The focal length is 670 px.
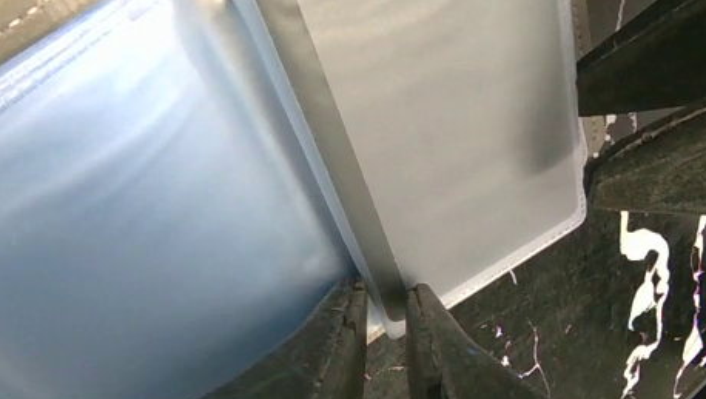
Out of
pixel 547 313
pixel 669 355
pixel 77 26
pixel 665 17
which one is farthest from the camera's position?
pixel 669 355

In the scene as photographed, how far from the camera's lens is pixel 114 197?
0.113m

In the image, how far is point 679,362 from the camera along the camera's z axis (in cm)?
27.1

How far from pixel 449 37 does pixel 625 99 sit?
4.8cm

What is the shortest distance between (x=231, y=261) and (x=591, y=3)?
0.351ft

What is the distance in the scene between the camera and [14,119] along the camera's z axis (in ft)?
0.333

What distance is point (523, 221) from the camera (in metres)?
0.152

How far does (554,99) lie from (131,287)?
0.093 m

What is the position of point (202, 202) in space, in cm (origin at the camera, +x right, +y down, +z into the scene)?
(-2.7, 0.1, 12.2)

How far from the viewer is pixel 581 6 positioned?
0.156 metres

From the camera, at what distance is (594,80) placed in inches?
5.52

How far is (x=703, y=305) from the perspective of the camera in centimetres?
26.4

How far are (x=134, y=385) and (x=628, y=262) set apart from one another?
162 mm

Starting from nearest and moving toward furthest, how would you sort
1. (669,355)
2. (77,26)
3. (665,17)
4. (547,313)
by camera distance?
(77,26)
(665,17)
(547,313)
(669,355)

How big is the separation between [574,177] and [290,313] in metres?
0.073

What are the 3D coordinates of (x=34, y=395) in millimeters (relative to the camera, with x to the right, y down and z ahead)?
(-55, 34, 118)

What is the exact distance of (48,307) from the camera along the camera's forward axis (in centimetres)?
11.4

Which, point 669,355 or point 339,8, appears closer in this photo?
point 339,8

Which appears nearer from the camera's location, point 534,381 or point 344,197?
point 344,197

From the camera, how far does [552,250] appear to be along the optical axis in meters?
0.192

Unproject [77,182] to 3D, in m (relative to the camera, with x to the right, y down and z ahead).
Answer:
(-0.044, -0.003, 0.110)

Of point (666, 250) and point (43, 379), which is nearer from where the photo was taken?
point (43, 379)

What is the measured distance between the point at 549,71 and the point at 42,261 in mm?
102
